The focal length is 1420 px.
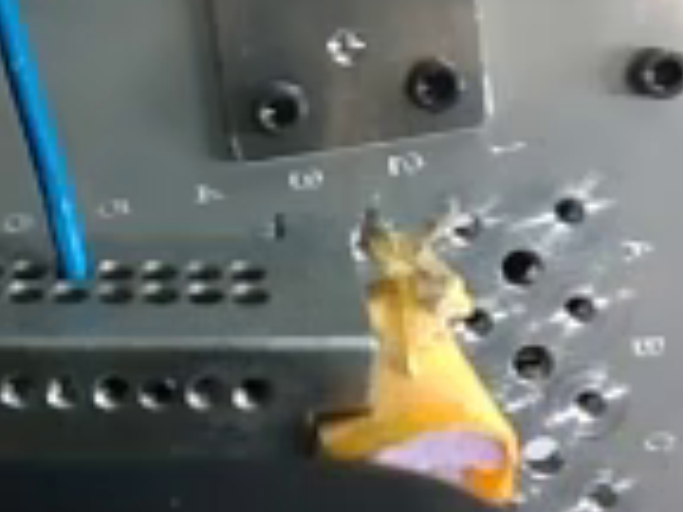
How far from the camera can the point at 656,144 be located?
29.4 cm

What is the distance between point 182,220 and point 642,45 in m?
0.096

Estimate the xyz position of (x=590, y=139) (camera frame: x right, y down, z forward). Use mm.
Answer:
(49, -23, 293)

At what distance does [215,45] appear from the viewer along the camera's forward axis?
0.285 m

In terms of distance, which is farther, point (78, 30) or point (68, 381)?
point (78, 30)

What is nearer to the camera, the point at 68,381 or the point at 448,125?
the point at 68,381

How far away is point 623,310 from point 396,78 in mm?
67

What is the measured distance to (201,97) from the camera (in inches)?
11.31

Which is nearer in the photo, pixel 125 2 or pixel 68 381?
pixel 68 381

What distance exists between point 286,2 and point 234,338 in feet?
0.563

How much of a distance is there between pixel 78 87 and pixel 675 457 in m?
0.144

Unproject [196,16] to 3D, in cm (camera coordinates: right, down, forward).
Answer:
(-2.9, -4.8, 28.4)

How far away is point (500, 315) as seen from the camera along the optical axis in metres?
0.300

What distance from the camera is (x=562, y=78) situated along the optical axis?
0.952 feet

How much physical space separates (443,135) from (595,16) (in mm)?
36

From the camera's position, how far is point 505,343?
0.301 m

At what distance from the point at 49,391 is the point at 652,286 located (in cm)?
20.2

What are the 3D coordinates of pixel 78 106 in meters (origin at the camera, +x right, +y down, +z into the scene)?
(-0.053, -0.031, 0.286)

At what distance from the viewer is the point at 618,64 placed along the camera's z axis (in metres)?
0.290

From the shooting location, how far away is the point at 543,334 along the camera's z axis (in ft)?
0.988

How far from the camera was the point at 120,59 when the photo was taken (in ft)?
0.933
